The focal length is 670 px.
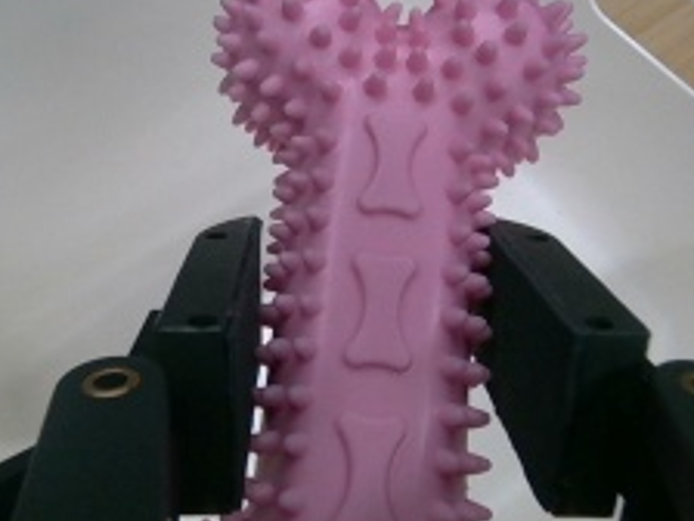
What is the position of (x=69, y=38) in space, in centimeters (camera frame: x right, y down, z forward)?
(-7.4, -5.9, 17.2)

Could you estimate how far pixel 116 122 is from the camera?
0.20 meters

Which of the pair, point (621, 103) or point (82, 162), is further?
point (621, 103)

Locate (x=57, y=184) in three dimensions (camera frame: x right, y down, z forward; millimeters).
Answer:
(-92, -24, 206)

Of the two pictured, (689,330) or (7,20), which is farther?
(689,330)

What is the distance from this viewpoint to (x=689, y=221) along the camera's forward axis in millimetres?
244

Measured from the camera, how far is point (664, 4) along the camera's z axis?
1.163ft

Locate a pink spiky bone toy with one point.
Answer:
(388, 283)

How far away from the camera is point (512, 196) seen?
29.3 centimetres

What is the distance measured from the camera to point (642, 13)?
352mm

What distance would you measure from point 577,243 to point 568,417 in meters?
0.22

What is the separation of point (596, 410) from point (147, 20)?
6.32 inches

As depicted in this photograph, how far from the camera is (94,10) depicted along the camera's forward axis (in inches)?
6.73

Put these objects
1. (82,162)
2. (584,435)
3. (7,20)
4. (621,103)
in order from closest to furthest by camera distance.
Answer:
(584,435), (7,20), (82,162), (621,103)

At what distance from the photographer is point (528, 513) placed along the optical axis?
235mm

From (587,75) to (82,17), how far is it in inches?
6.89

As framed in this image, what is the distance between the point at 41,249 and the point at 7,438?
0.221 ft

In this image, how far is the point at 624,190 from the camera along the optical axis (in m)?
0.26
